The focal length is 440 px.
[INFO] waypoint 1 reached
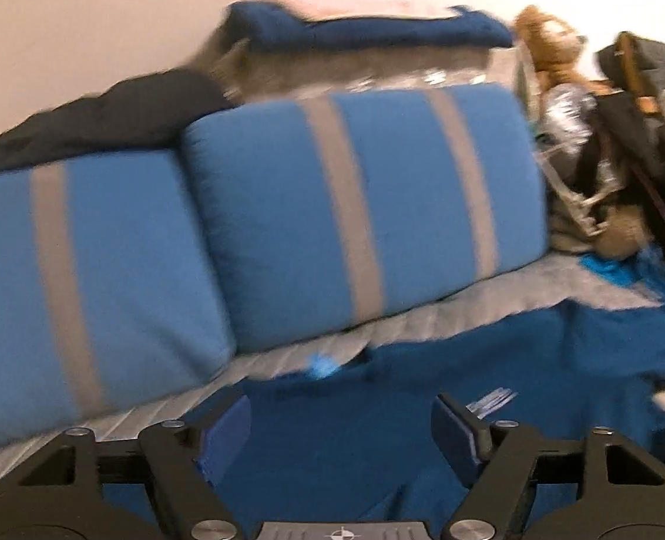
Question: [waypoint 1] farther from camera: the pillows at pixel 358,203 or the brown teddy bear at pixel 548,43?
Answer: the brown teddy bear

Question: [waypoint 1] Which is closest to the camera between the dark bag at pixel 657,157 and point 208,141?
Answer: point 208,141

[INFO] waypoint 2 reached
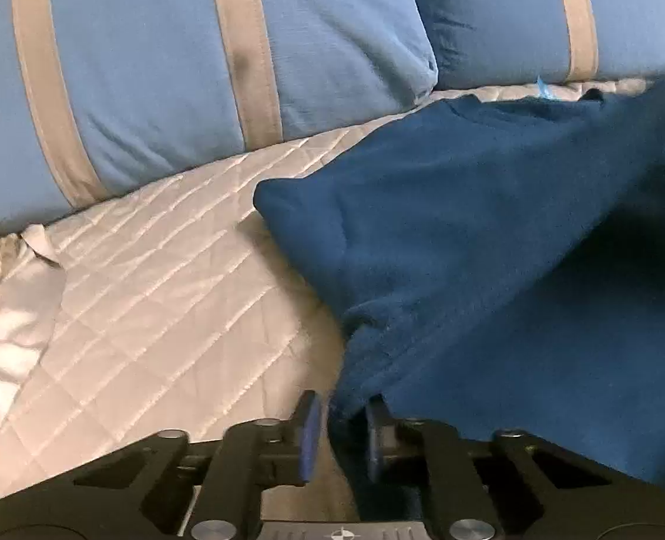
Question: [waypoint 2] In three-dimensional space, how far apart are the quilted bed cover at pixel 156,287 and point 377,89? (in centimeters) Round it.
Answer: 28cm

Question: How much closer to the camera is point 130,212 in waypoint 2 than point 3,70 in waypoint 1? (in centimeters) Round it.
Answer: 20cm

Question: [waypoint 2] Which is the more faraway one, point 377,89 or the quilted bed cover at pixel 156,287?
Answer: point 377,89

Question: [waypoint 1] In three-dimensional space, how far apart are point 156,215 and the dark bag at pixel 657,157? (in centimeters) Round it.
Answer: 82cm

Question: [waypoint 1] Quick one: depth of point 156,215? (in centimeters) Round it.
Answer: 50cm

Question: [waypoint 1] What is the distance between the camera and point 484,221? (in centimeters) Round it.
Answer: 65cm

